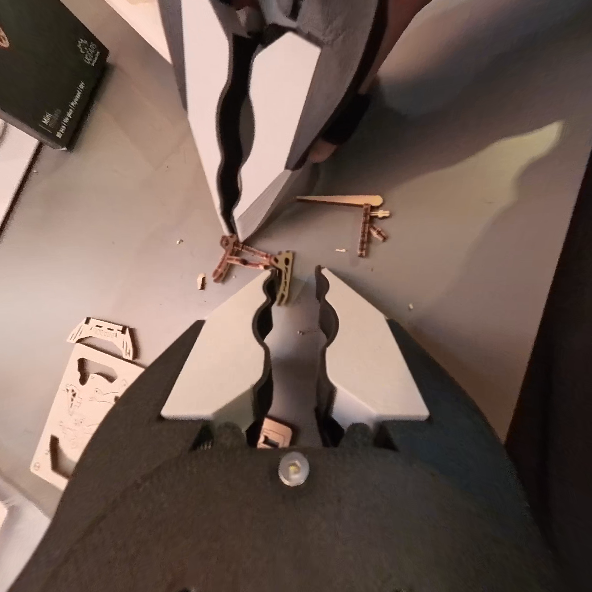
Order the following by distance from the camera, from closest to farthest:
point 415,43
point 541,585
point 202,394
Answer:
point 541,585 < point 202,394 < point 415,43

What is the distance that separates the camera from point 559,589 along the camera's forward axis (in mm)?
39

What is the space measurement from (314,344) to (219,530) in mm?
110

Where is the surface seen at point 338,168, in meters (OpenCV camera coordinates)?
(0.028, -0.083, 0.161)

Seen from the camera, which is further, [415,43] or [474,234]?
[415,43]

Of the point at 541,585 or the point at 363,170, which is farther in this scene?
the point at 363,170

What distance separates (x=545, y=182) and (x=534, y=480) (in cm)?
15.3

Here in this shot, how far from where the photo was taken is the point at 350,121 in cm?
11.5

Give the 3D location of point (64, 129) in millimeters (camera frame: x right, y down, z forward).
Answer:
(-186, -133, 199)

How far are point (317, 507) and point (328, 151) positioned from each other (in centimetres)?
13.7

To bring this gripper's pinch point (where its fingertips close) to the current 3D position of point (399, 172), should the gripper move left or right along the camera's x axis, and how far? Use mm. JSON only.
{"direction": "right", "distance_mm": 64}

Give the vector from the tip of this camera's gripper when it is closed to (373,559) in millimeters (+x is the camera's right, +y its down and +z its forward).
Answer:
(12, 57, -113)

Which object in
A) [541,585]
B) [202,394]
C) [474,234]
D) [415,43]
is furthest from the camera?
[415,43]

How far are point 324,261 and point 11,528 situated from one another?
0.891 feet

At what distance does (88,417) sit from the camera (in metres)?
0.168

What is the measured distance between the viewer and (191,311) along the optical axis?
0.168 metres

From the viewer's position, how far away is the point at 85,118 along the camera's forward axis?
0.214 m

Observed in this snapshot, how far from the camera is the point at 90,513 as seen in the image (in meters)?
0.046

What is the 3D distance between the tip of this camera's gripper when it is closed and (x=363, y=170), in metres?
0.078

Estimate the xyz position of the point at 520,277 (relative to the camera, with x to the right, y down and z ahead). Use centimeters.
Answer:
(11.9, -1.0, 13.2)

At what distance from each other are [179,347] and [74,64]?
0.265 m

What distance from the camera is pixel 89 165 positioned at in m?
0.206

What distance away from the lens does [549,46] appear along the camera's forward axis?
0.476 feet

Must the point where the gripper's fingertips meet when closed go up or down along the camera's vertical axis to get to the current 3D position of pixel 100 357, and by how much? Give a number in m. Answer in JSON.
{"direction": "down", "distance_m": 0.058}

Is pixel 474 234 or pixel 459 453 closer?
pixel 459 453

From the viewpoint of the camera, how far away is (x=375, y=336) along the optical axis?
0.283 feet

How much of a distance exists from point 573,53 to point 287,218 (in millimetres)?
187
